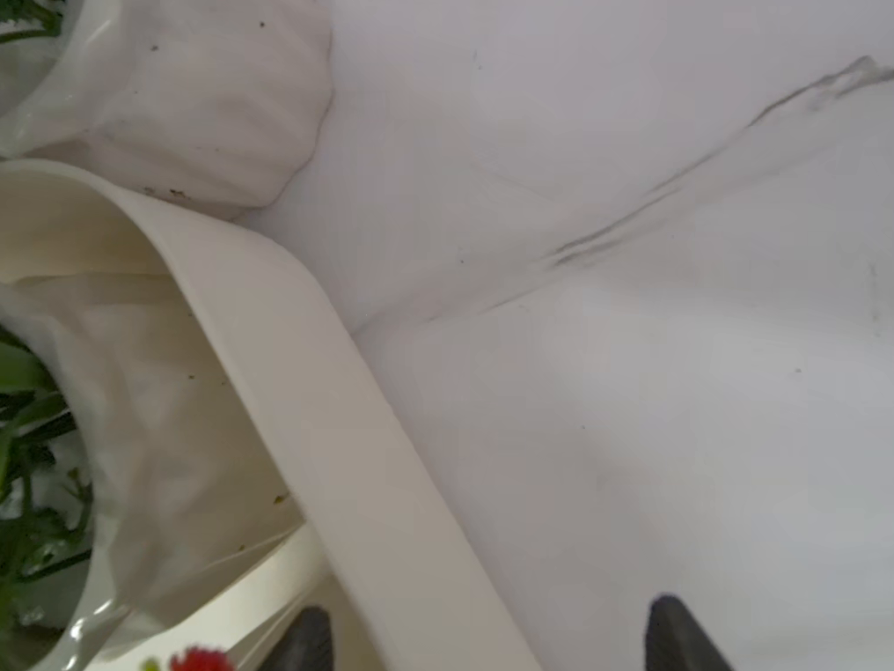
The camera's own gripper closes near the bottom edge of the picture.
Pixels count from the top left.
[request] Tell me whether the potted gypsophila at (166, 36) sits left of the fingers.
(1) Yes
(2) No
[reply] (1)
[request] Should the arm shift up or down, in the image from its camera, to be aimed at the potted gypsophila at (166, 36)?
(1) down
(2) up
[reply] (2)
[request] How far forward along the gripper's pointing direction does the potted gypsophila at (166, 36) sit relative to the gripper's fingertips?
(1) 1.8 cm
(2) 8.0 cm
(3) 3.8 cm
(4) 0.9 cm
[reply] (2)
